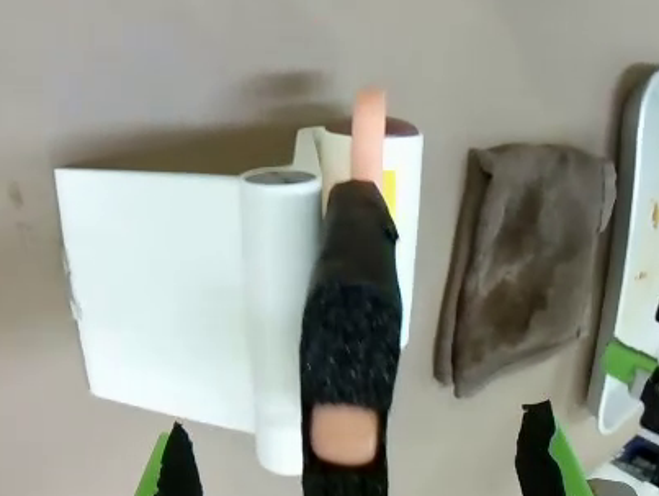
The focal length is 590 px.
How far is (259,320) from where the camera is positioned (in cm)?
18.8

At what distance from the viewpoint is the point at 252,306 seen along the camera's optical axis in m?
0.188

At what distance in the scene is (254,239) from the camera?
0.583 ft

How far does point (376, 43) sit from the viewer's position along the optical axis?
0.292 meters

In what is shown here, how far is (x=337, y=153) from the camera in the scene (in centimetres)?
24.4

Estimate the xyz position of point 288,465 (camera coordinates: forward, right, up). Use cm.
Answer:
(20.4, -1.5, -7.9)

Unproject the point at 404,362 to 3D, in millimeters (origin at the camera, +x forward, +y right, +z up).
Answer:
(371, 48, -73)

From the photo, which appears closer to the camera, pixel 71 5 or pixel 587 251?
pixel 71 5

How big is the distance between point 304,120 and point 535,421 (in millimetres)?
191

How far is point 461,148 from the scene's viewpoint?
34.8 cm

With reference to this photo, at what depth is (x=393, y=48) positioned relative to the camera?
0.982 ft

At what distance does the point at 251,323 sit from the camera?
0.192 m

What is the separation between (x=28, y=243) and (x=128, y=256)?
0.045m

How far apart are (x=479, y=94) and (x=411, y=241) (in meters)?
0.135

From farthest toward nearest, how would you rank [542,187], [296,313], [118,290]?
[542,187] → [118,290] → [296,313]

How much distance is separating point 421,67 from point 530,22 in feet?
0.353

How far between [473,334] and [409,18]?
0.207m

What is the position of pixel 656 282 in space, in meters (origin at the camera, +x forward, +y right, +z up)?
(0.600, 0.370, -0.037)

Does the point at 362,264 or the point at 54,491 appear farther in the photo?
the point at 54,491

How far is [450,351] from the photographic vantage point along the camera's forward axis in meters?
0.382

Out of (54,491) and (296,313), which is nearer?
(296,313)

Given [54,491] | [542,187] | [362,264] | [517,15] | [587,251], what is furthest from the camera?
[587,251]

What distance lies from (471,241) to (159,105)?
214 mm
